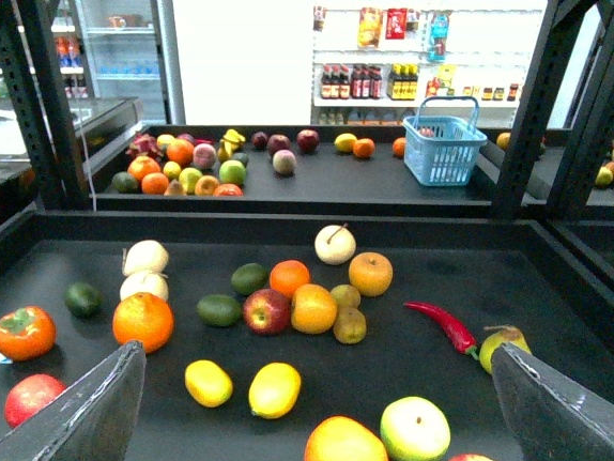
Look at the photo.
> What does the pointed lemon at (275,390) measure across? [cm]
6.8 cm
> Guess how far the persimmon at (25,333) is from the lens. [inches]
25.8 in
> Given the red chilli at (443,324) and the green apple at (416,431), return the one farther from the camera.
The red chilli
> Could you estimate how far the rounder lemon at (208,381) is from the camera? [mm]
600 mm
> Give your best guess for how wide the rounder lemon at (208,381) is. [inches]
3.0 in
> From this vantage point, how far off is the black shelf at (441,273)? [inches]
35.6 in
